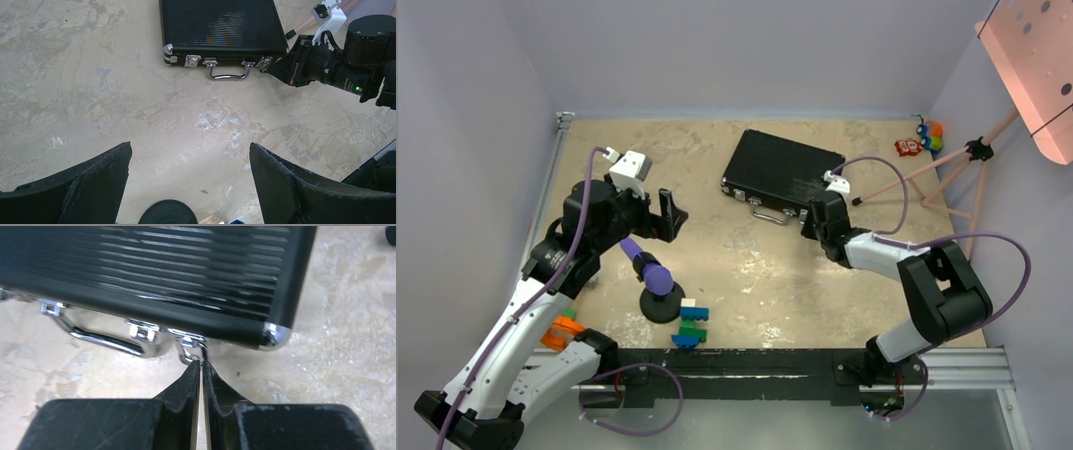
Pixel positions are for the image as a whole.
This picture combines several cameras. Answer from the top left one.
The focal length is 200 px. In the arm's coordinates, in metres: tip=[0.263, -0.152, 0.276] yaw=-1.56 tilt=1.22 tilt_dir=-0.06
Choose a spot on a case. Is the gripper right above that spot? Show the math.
Case: pixel (222, 23)
Where the gripper would land: (168, 174)
Gap right in the picture ≈ 0.098 m
Gap up in the picture ≈ 0.327 m
Picture right, in the arm's axes = (cos(yaw), sin(yaw)) = (cos(-1.56), sin(-1.56)) = (0.011, -1.000)
Picture up, in the arm's axes = (-sin(yaw), cos(yaw)) = (1.000, 0.011)
Move = gap right × picture right + gap up × picture up = 0.098 × (0.011, -1.000) + 0.327 × (1.000, 0.011) = (0.328, -0.094) m
Target = tip + move = (0.263, -0.152) + (0.328, -0.094) = (0.591, -0.246) m
Length of the move = √(0.328² + (-0.094)²) = 0.341 m
Lined up (within 0.02 m)? 0.341 ≥ 0.02, so no
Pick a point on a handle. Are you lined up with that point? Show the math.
Handle: pixel (229, 77)
Where the gripper would land: (168, 174)
Gap right in the picture ≈ 0.129 m
Gap up in the picture ≈ 0.224 m
Picture right, in the arm's axes = (cos(yaw), sin(yaw)) = (cos(-1.56), sin(-1.56)) = (0.011, -1.000)
Picture up, in the arm's axes = (-sin(yaw), cos(yaw)) = (1.000, 0.011)
Move = gap right × picture right + gap up × picture up = 0.129 × (0.011, -1.000) + 0.224 × (1.000, 0.011) = (0.225, -0.127) m
Target = tip + move = (0.263, -0.152) + (0.225, -0.127) = (0.488, -0.279) m
Length of the move = √(0.225² + (-0.127)²) = 0.258 m
Lined up (within 0.02 m)? 0.258 ≥ 0.02, so no
